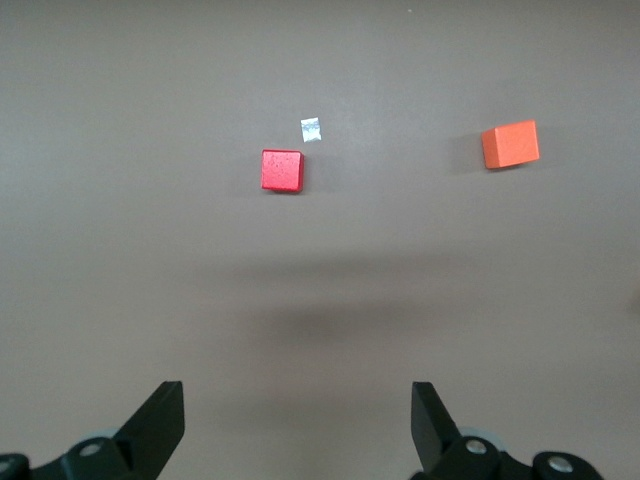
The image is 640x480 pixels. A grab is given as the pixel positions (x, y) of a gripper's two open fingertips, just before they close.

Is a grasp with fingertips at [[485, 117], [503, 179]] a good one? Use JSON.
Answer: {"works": true}

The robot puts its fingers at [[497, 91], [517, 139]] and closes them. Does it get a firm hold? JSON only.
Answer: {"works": false, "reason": "finger_hits_object"}

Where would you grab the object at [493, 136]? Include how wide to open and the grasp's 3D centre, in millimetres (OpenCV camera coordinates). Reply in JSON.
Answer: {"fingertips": [[495, 122], [514, 169]], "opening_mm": 66, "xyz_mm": [239, -129, 506]}

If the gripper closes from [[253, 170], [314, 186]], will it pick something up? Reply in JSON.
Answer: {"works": true}

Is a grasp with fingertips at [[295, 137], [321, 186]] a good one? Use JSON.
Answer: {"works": false, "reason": "slips"}

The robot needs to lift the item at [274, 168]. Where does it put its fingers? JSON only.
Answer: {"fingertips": [[258, 169], [309, 172]]}

